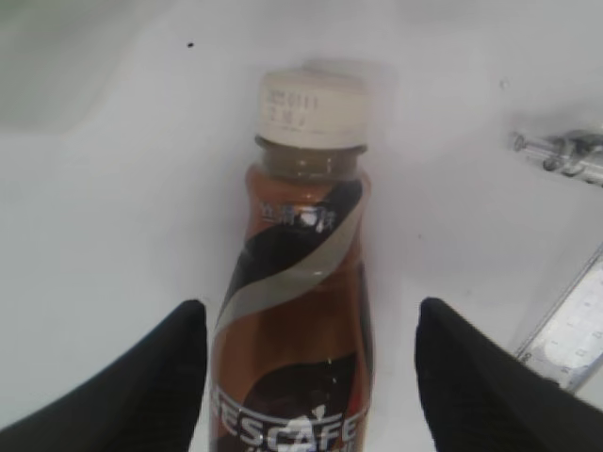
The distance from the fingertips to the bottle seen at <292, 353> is 2 centimetres.
